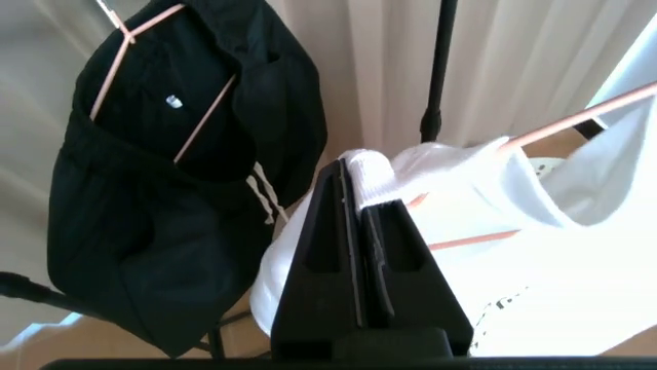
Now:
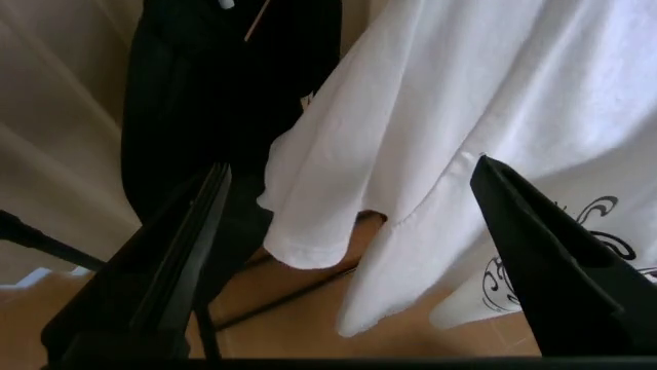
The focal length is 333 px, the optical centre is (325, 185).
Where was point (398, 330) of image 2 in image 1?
out of view
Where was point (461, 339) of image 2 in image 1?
out of view
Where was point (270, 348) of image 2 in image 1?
out of view
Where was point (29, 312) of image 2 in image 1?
[69, 347]
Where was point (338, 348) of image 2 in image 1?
out of view
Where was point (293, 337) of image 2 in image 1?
out of view
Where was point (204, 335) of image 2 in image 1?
out of view
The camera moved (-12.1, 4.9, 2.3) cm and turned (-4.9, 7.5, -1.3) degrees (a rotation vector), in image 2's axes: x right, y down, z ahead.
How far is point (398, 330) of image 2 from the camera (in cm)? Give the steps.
Match in image 1: out of view, so can't triangulate
Depth by eye ≈ 108.1 cm
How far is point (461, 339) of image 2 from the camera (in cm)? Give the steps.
Match in image 1: out of view, so can't triangulate
Depth by eye ≈ 106.3 cm
